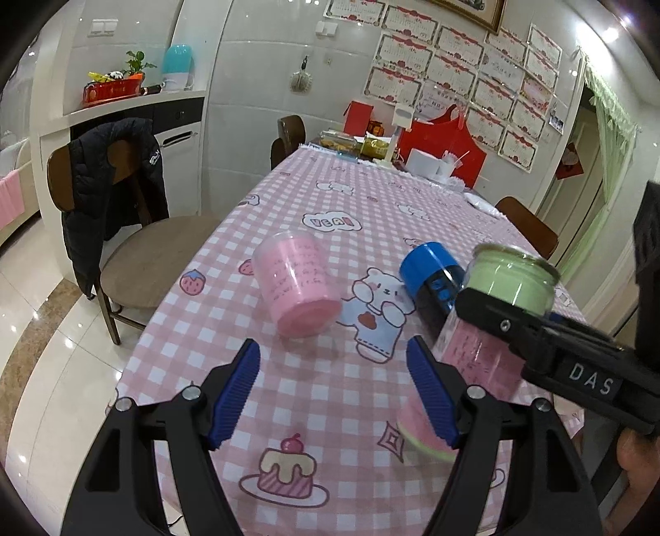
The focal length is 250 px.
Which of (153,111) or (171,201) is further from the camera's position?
(171,201)

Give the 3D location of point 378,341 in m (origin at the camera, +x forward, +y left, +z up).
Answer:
(0.227, -0.043, -0.061)

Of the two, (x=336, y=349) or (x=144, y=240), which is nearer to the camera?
(x=336, y=349)

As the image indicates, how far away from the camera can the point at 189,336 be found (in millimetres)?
177

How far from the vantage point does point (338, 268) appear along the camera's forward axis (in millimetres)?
296

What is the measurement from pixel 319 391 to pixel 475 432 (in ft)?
0.442

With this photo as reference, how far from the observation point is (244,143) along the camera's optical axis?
1.215 metres

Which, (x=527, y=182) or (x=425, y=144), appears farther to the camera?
(x=527, y=182)

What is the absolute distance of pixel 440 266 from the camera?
0.804 feet

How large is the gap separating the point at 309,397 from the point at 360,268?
0.176 metres

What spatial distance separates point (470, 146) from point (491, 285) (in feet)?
3.850

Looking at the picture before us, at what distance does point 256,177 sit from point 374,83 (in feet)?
2.733

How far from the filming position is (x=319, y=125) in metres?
1.150

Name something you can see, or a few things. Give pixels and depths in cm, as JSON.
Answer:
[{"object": "pink translucent cup", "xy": [295, 285], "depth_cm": 18.2}, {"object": "pink checked tablecloth", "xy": [330, 392], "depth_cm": 17.7}, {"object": "blue-and-black can", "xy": [432, 285], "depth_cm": 24.2}]

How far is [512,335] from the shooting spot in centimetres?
9.3

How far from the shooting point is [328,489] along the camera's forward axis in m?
0.118

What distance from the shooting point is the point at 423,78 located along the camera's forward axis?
93.4cm

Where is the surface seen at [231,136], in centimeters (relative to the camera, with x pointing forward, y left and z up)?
(118.8, 56.0, 77.6)
